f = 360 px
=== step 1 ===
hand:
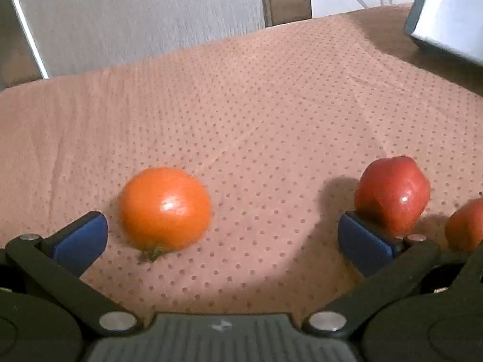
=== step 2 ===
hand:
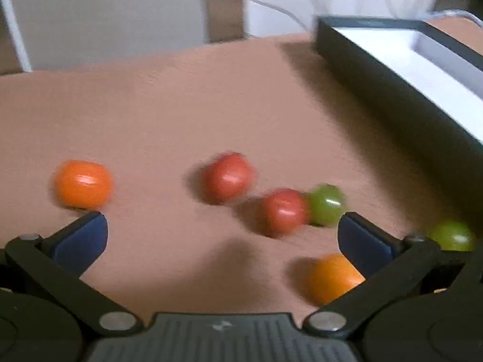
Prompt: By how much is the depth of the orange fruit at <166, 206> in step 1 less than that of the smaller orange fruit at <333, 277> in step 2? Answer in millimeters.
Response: 32 millimetres.

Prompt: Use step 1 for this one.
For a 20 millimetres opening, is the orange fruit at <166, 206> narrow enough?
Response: No.

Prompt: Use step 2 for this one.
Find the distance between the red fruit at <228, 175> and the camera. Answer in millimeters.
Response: ~232 millimetres.

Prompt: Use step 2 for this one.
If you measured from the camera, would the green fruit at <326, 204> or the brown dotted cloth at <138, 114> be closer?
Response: The green fruit.

